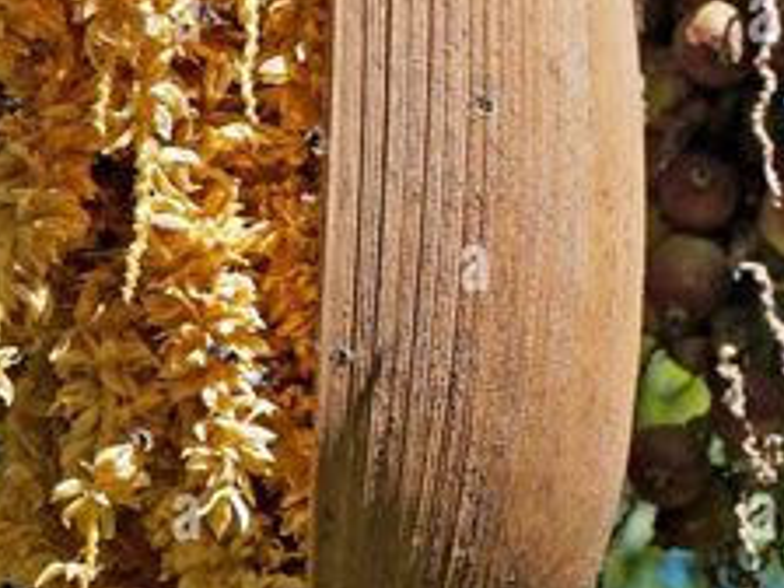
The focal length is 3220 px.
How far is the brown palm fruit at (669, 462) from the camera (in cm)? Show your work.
Endpoints: (669, 425), (669, 509)
True span: about 3.5 cm
Apparent span = 509 - 425 = 84 px
Depth = focal length * true span / apparent span = 3220 * 3.5 / 84 = 134.2 cm
